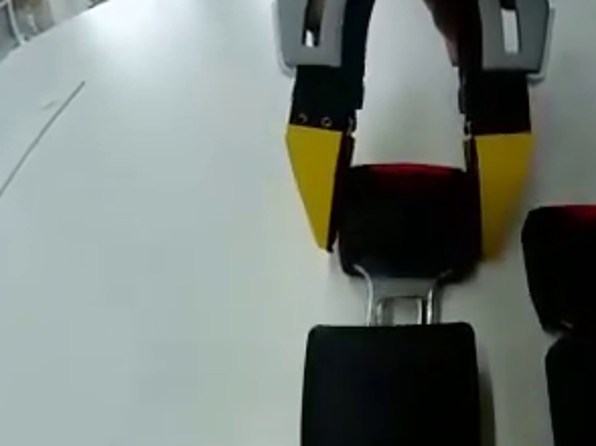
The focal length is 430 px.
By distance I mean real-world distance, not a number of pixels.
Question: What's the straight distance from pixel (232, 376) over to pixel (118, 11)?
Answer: 67.5cm

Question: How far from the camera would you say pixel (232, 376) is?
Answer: 15.6cm

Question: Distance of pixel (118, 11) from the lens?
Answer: 61.0cm

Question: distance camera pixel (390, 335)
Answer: 11.3cm

